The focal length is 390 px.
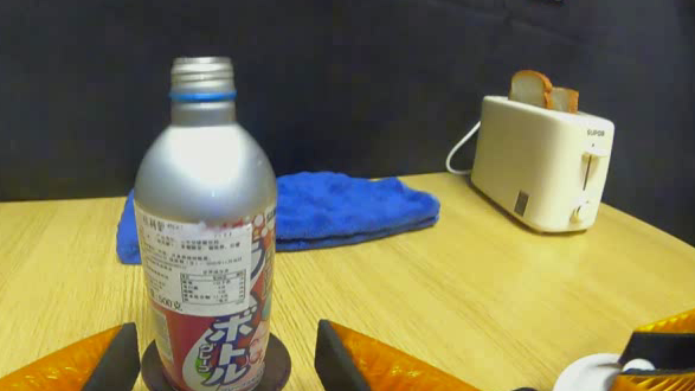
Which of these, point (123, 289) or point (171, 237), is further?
point (123, 289)

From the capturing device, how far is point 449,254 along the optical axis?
411mm

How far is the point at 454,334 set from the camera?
0.942 feet

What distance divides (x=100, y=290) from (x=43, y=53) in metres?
0.339

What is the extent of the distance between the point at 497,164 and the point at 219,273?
1.570 feet

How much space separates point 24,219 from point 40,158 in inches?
3.99

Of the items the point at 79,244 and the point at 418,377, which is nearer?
the point at 418,377

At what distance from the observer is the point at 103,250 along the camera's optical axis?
333 mm

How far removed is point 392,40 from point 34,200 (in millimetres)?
586

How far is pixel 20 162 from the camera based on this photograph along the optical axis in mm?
369

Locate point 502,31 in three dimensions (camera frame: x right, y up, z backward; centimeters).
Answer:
(30.7, 31.3, -59.0)

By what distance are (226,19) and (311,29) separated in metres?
0.112

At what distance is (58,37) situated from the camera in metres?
0.319

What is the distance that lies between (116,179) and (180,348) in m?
0.384

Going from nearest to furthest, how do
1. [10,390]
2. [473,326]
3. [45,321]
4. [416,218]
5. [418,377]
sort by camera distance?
1. [10,390]
2. [418,377]
3. [45,321]
4. [473,326]
5. [416,218]

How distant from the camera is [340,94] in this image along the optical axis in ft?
1.676

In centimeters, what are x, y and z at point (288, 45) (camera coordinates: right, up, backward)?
(-6.5, 21.7, -44.8)

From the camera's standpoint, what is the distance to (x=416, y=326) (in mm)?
293

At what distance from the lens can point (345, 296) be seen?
12.58 inches

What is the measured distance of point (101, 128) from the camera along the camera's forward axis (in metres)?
0.401

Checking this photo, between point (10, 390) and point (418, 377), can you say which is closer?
point (10, 390)

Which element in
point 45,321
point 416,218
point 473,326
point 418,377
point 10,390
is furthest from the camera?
point 416,218

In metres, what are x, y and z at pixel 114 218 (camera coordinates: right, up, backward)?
(-0.283, -0.037, -0.400)
